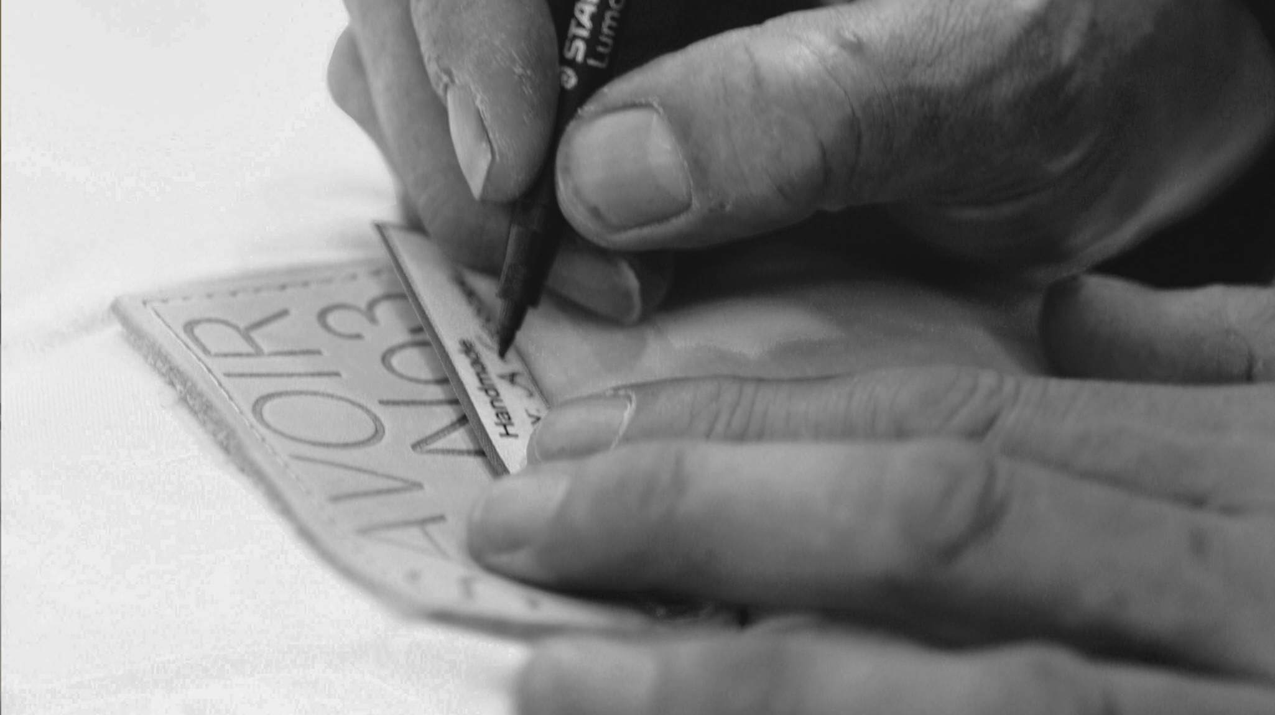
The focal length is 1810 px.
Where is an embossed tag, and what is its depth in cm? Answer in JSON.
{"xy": [356, 431], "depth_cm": 23.9}
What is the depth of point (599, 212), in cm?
26.9
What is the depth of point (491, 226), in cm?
29.3
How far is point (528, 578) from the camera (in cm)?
20.7
